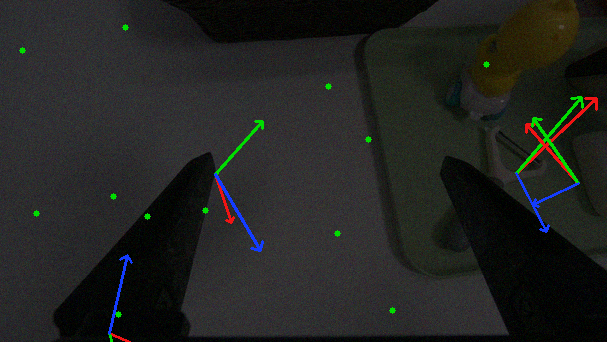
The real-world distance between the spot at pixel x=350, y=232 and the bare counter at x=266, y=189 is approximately 9.0cm.
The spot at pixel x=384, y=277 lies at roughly 27.9cm from the camera.
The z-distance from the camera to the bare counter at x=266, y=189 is 29.6cm.
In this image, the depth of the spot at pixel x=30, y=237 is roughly 27.0cm.
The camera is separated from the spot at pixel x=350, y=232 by 28.9cm.
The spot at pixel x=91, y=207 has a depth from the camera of 28.1cm.
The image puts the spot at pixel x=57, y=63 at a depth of 32.1cm.
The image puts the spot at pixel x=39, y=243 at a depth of 26.9cm.
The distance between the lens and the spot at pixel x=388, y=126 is 32.2cm.
